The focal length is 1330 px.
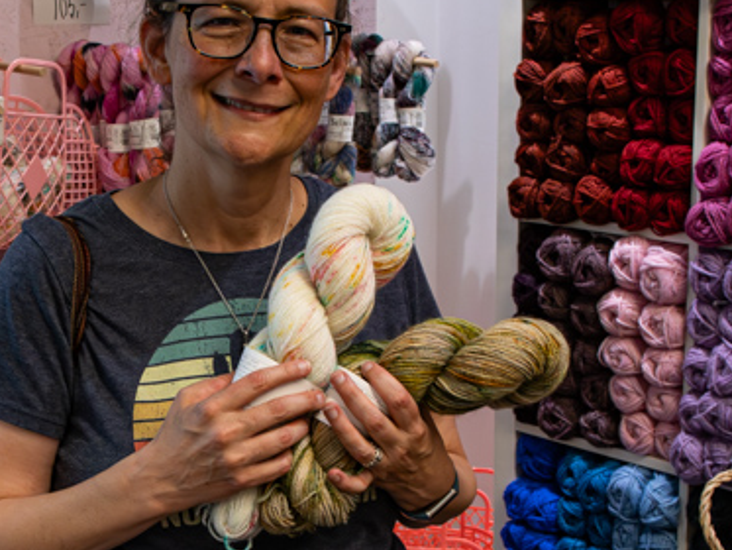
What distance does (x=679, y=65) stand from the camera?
2241 mm

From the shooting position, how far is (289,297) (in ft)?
3.81

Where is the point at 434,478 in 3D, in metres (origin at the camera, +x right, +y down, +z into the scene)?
(0.06, 0.19, 1.21)

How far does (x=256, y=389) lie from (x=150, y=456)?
0.10m

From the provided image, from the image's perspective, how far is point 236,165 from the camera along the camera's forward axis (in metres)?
1.18

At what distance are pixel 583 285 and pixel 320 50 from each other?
51.8 inches

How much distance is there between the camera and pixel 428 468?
1.20 meters

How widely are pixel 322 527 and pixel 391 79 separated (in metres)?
1.63

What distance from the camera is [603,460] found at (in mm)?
2456

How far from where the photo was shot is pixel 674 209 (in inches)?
89.4

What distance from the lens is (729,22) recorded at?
7.11 feet

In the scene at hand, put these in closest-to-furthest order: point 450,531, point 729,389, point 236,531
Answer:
point 236,531, point 729,389, point 450,531

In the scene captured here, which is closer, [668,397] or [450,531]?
[668,397]

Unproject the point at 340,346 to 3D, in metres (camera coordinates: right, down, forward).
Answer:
(-0.02, 0.07, 1.21)

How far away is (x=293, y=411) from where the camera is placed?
3.64 feet

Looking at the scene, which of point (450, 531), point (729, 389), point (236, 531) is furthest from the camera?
point (450, 531)

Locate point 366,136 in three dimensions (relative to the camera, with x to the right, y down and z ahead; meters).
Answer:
(0.00, -0.28, 2.77)

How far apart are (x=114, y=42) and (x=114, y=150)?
1.19 feet

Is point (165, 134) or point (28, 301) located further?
point (165, 134)

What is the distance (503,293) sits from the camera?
8.50 ft

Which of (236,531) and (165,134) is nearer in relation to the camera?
(236,531)

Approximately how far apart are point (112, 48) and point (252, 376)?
152 cm

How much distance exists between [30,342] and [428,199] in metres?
2.28
